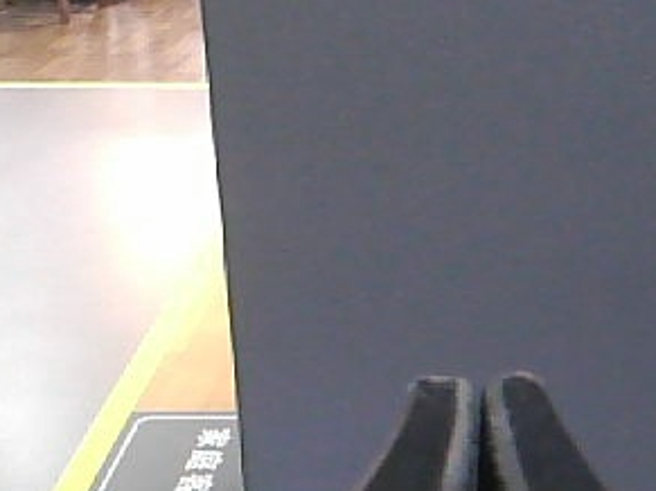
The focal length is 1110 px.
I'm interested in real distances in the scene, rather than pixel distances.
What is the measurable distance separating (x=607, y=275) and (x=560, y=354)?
0.049 meters

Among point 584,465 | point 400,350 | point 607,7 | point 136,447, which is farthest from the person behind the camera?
point 136,447

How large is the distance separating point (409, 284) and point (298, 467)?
0.397 feet

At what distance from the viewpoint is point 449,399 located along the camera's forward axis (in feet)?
0.364

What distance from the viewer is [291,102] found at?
51.9cm

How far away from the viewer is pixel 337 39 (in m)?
0.505

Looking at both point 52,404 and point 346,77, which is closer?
point 346,77

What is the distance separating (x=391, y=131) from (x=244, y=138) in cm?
6.9

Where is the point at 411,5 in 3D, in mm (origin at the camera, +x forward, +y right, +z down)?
(494, 37, -108)

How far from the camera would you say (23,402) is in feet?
6.380

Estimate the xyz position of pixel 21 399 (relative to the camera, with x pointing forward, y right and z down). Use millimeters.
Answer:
(1945, -496, 252)

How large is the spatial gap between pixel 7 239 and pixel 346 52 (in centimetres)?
212.4

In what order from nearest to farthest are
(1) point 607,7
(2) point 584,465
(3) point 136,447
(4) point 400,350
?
(2) point 584,465 → (1) point 607,7 → (4) point 400,350 → (3) point 136,447

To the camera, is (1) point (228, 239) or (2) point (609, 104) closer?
(2) point (609, 104)

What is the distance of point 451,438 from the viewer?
0.101 meters

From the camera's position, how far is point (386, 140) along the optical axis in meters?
0.520

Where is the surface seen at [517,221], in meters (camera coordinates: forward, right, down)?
(0.527, 0.090, -0.011)

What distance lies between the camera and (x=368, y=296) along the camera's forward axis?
21.72 inches

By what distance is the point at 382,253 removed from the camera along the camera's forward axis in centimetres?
54.2

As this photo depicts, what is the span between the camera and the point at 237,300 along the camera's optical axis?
0.577 m

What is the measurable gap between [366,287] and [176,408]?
1.366 metres

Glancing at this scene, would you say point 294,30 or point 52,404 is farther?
point 52,404

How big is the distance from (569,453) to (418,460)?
1.3 cm
